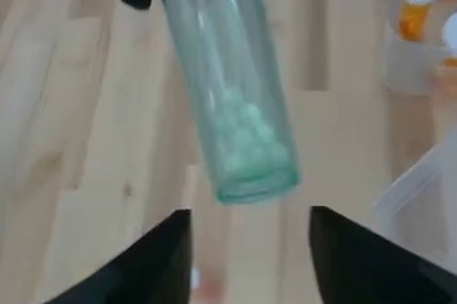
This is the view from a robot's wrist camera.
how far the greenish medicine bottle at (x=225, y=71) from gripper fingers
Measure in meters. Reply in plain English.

Straight-line range from the fingertips to the greenish medicine bottle at (x=225, y=71): 0.041 m.

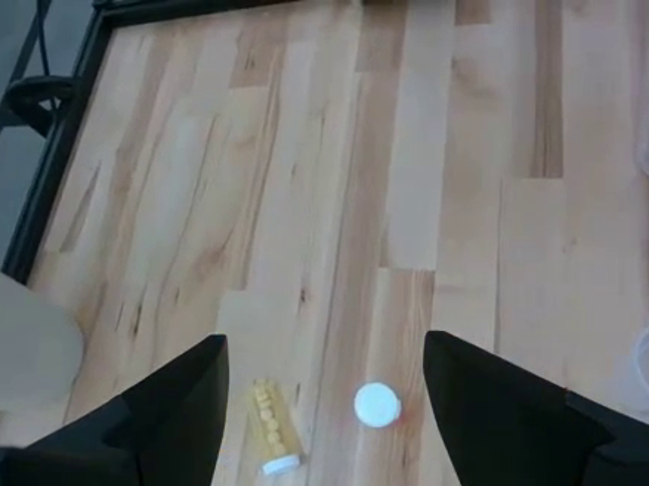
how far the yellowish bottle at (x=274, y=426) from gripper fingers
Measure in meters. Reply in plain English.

Straight-line range from the fingertips to the yellowish bottle at (x=274, y=426): 0.277 m.

